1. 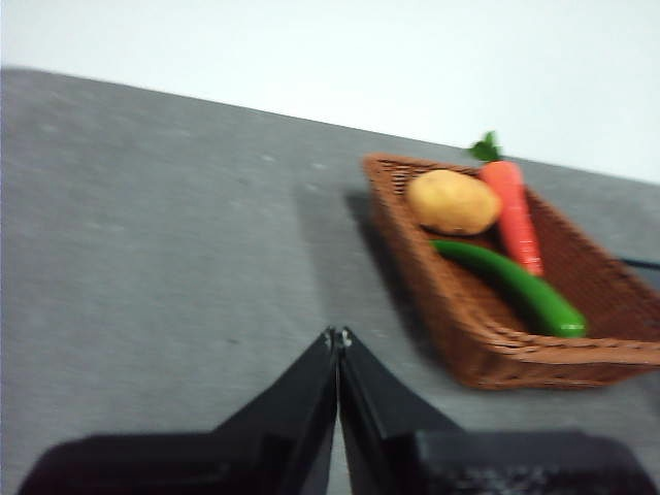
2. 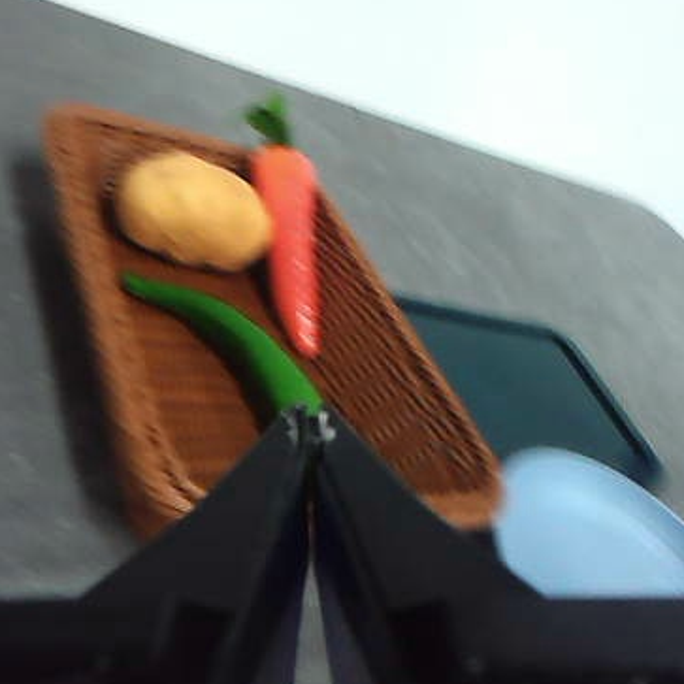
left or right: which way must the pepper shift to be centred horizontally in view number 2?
Right
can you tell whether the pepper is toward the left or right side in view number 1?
Right
